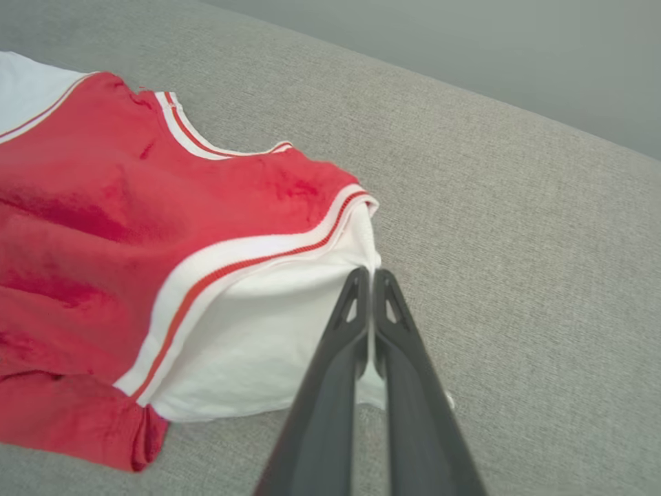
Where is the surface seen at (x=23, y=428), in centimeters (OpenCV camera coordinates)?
(-16.6, 9.7, 18.8)

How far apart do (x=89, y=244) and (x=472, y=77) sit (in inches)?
19.78

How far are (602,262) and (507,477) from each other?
6.43 inches

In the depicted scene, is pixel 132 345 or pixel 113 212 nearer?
pixel 132 345

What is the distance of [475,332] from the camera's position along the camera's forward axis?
0.210m

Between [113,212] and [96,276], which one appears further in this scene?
[113,212]

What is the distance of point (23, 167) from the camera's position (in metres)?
0.206

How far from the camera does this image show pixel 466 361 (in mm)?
203

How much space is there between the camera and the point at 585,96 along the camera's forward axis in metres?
0.411

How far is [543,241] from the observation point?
0.236m

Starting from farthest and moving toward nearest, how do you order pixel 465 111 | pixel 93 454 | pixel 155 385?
pixel 465 111
pixel 93 454
pixel 155 385

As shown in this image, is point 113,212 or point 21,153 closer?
point 113,212

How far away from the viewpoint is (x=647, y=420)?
0.191 m

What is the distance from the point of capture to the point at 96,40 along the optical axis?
1.050ft

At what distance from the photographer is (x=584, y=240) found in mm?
238

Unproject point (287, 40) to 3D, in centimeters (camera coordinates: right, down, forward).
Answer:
(-4.2, -20.4, 33.4)

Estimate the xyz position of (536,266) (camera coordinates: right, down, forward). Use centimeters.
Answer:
(14.6, 1.3, 22.8)

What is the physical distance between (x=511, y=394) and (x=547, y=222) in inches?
5.16

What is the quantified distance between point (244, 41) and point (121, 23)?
4.76 inches

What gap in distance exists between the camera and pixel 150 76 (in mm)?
299

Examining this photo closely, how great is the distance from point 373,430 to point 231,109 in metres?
0.257

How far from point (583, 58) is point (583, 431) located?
41.9 centimetres

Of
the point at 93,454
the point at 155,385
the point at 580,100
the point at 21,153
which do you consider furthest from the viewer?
the point at 580,100
